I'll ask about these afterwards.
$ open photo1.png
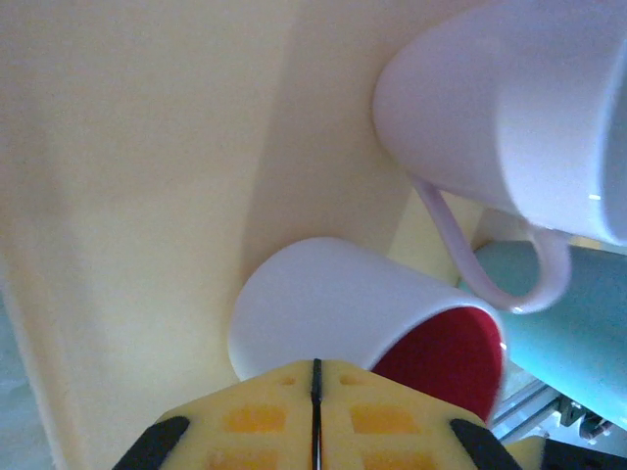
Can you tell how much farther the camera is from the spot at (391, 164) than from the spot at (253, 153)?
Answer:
3.9 cm
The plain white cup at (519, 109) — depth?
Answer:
10.5 cm
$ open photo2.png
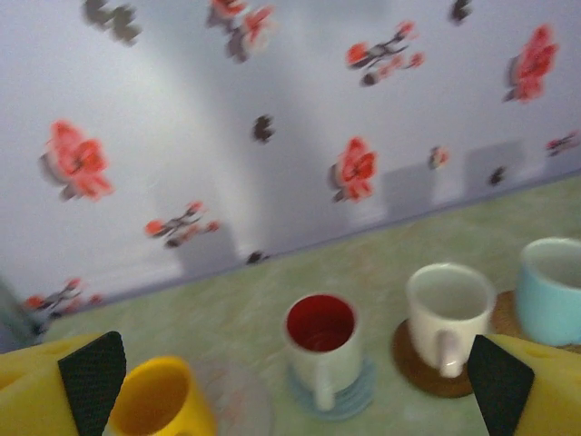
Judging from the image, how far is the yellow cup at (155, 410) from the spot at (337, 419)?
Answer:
19.5 cm
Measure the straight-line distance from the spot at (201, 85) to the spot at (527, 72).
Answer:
52.6 cm
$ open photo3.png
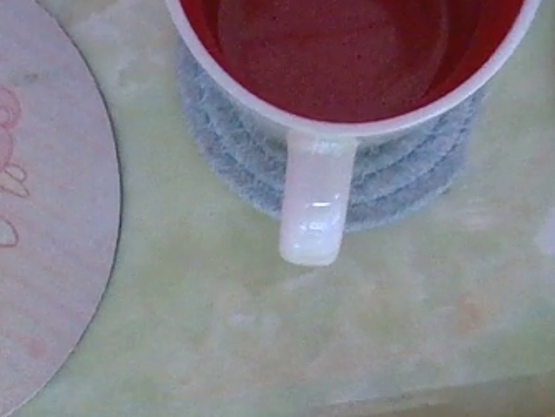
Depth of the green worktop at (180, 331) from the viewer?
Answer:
22.6 cm
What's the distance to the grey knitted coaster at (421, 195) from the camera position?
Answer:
21.8 cm
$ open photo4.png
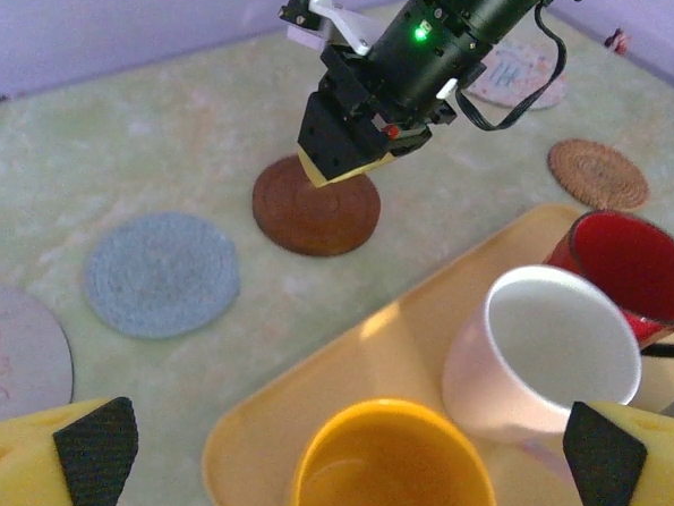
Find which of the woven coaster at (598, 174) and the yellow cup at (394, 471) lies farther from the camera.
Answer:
the woven coaster
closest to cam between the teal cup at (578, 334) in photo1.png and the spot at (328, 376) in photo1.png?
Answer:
the spot at (328, 376) in photo1.png
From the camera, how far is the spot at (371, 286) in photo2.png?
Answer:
53.6 cm
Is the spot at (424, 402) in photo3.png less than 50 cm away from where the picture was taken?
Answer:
yep
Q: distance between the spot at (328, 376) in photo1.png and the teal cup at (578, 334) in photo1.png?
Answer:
15.9 cm
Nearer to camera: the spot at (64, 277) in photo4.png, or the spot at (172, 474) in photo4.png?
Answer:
the spot at (172, 474) in photo4.png
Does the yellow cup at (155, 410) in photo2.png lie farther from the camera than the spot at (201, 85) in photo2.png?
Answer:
nope
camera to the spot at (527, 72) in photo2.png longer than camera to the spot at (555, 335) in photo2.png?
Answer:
yep
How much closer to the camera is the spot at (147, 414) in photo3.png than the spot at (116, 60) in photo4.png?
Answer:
25.1 cm
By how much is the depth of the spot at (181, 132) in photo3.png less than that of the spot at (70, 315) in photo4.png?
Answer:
7.3 cm
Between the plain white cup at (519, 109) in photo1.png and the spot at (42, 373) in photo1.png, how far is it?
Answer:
17.2 cm
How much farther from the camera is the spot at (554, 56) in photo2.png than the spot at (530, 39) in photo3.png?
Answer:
35.6 cm
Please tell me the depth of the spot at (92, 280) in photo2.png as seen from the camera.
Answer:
59.8 cm
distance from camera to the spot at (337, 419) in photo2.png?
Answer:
38.1 cm
